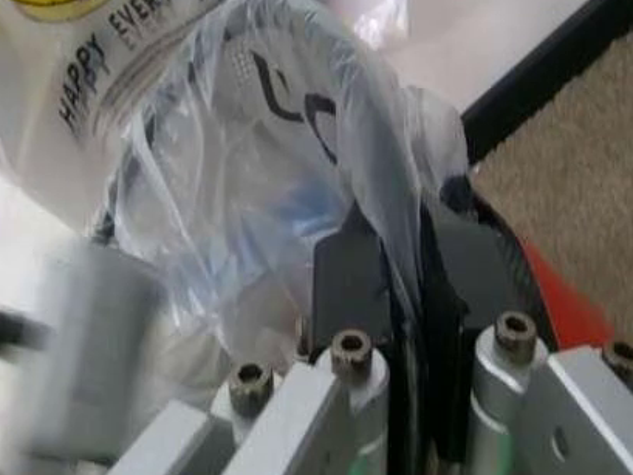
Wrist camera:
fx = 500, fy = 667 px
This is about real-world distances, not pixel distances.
Prompt: dist point 466,449 to point 378,102?
Response: 6.3 cm

Prompt: How far off is point 65,133 from point 19,25?
Response: 6.9 cm

Prompt: Depth to point 421,23, please.
Response: 41.9 cm

Prompt: How far does point 378,102 lie from the point of view of this shot?
Response: 12.2 cm

Prompt: Could you estimate how far point 19,25 is from the camera?
Response: 34.7 cm

Prompt: Is point 65,133 at less than 100 cm from the camera? (yes/no)
Response: yes

Prompt: Identify the one closer to the camera: point 2,300 or point 466,449.
Response: point 466,449

Prompt: Could you estimate how far point 367,143 is from the camera?
Response: 12.1 cm

